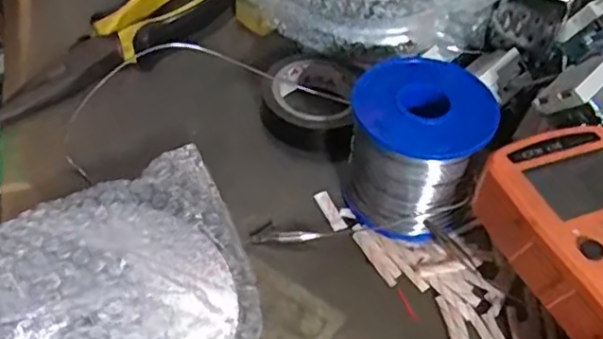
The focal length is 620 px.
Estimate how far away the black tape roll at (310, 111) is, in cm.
36.1
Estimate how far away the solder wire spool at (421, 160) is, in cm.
30.4
